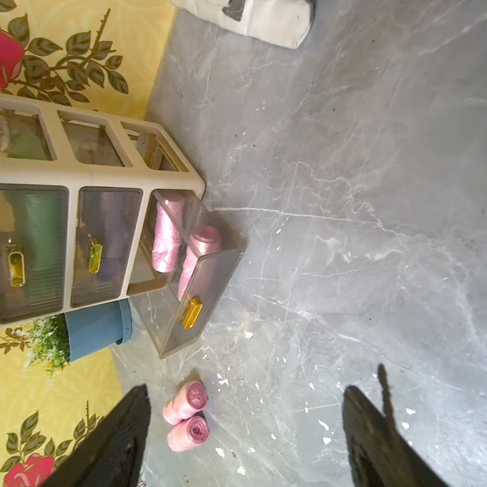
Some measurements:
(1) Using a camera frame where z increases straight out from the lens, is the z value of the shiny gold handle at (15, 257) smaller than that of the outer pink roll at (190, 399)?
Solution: yes
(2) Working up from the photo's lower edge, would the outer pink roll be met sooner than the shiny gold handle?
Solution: yes
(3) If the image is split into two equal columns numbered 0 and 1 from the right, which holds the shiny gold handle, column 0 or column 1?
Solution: column 1
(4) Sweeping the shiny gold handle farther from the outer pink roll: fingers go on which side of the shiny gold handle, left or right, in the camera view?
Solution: right
